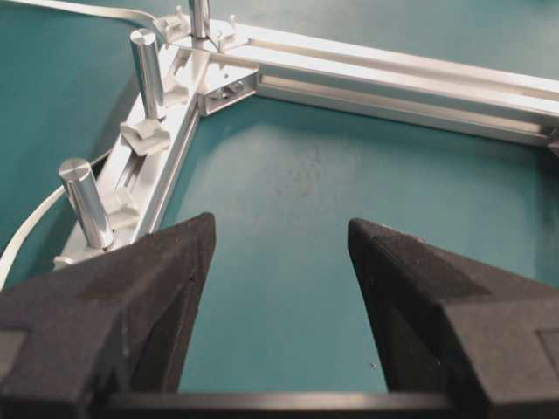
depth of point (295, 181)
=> I'd estimate 31.2cm.
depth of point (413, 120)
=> I'd estimate 34.0cm.
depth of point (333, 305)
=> I'd estimate 27.0cm.
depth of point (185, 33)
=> I'd estimate 32.6cm.
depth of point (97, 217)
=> I'd estimate 22.9cm.
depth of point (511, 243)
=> I'd estimate 29.9cm.
